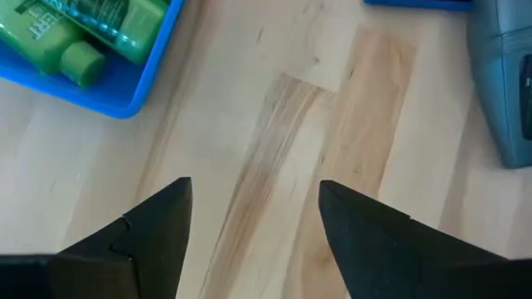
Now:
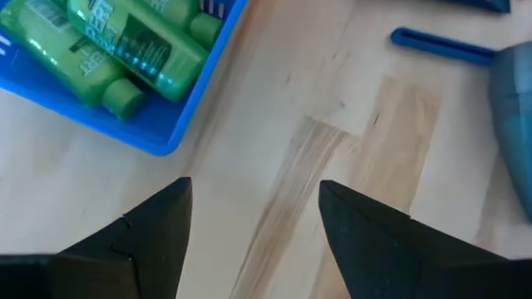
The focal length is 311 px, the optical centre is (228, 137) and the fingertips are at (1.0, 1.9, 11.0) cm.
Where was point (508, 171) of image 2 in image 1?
[484, 115]
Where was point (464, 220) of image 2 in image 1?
[439, 168]
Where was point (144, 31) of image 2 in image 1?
out of view
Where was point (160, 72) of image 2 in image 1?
[119, 31]
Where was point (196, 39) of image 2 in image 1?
out of view
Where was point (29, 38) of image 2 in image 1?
out of view
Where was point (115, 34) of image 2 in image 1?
out of view
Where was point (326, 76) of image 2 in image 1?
[299, 31]
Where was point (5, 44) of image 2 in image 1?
out of view
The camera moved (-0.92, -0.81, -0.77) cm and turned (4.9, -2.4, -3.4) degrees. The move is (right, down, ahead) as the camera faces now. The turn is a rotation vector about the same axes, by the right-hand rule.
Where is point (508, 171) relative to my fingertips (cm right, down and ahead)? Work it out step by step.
Match in image 1: (484, 115)
Lens distortion: small, but the parallax is too slight for a reliable depth
Depth ≈ 21.5 cm
Right of the camera ≈ 19.6 cm
Down from the camera ≈ 2.4 cm
Offset = (right, down, depth) − fingertips = (19.6, 2.4, 21.5) − (1.0, 1.9, 11.0) = (18.6, 0.5, 10.5) cm
Would closing now pinch that exact spot? no
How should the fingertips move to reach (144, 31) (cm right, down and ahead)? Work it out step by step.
Match in image 1: out of view, so can't triangulate
Depth ≈ 17.6 cm
Right of the camera = (x − centre x) × depth ÷ focal length = (144 − 228) × 17.6 ÷ 311 = -4.8 cm
Down from the camera = (y − centre y) × depth ÷ focal length = (31 − 137) × 17.6 ÷ 311 = -6.0 cm
Offset = (right, down, depth) − fingertips = (-4.8, -6.0, 17.6) − (1.0, 1.9, 11.0) = (-5.8, -7.9, 6.6) cm
Would closing now pinch that exact spot? no
